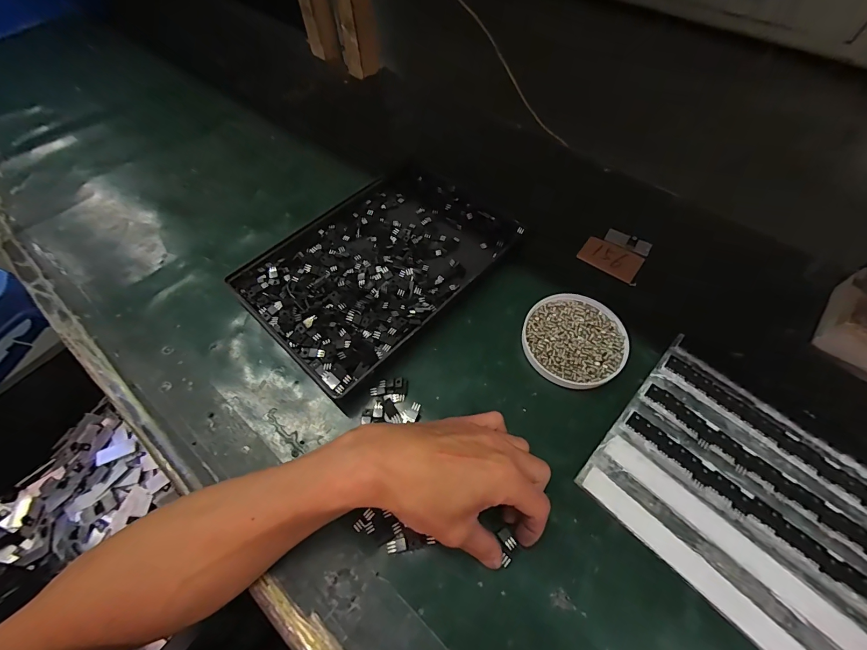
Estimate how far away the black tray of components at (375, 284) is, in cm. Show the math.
Endpoints: (281, 348), (459, 189)
True size ≈ 26.8 cm
Size in pixels = √((459 - 281)² + (348 - 189)²) = 239 px
Focal length ≈ 380 px
Depth = focal length · true size / size in pixels = 380 · 26.8 / 239 = 42.6 cm
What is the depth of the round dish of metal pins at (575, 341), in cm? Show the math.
Endpoints: (521, 341), (629, 341)
True size ≈ 10.7 cm
Size in pixels = 629 - 521 = 108 px
Depth = focal length · true size / size in pixels = 380 · 10.7 / 108 = 37.6 cm
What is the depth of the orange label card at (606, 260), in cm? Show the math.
Endpoints: (583, 244), (637, 271)
True size ≈ 7.0 cm
Size in pixels = √((637 - 583)² + (271 - 244)²) = 60 px
Depth = focal length · true size / size in pixels = 380 · 7.0 / 60 = 44.3 cm
